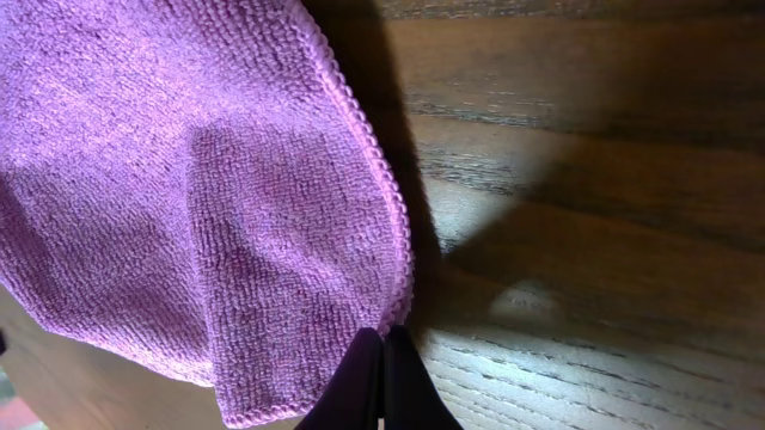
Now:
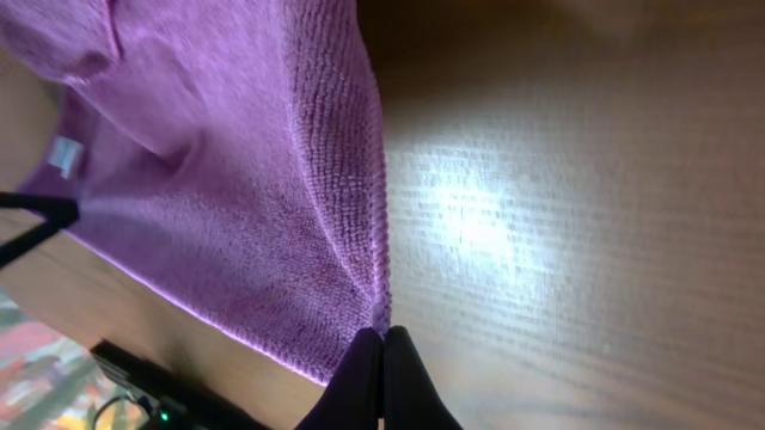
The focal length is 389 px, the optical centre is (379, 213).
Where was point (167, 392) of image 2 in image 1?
out of view
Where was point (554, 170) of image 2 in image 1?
out of view
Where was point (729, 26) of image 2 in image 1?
out of view
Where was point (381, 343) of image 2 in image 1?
on the gripper
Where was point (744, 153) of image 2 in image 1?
out of view
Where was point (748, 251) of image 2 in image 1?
out of view
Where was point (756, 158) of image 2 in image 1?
out of view
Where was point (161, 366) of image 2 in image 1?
out of view
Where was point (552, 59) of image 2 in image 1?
out of view
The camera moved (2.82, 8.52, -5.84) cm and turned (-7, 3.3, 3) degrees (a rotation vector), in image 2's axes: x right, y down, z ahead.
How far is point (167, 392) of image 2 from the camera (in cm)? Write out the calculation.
Same point in image 1: out of view, so can't triangulate
Depth ≈ 46.5 cm
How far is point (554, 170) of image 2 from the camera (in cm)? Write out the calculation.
Same point in image 1: out of view, so can't triangulate
Depth ≈ 14.2 cm
